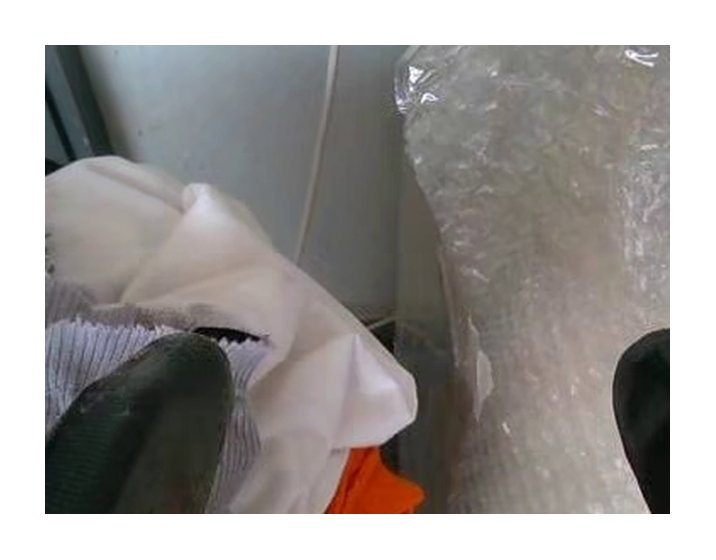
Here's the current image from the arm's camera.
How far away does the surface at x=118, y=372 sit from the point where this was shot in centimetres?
Looks like 9.0cm.
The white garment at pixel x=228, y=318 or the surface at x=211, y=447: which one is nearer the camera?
Looks like the surface at x=211, y=447.
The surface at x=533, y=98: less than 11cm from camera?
no
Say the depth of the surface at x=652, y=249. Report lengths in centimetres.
Its depth is about 16.4cm.
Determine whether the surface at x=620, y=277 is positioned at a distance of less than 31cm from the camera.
yes
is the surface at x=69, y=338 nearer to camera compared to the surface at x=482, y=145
yes
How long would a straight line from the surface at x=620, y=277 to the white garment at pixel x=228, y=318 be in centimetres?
They're about 10.4cm apart.
